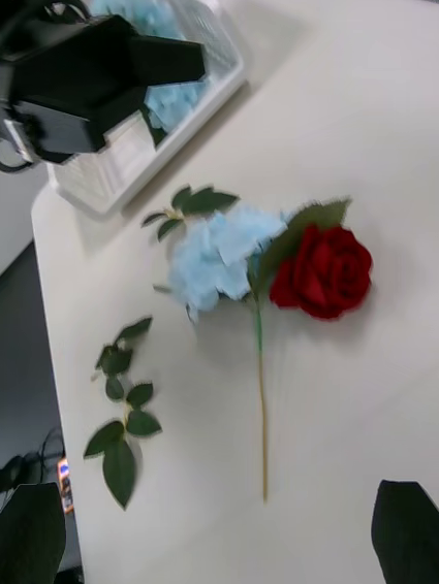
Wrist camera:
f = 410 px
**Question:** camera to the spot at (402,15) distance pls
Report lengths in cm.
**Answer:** That's 50.1 centimetres.

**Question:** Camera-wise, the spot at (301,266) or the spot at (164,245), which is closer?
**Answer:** Going with the spot at (301,266).

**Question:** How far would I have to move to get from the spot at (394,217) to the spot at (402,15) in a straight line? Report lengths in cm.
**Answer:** The distance is about 28.8 centimetres.

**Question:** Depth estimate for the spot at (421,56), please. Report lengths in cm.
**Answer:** It's roughly 46.0 centimetres from the lens.

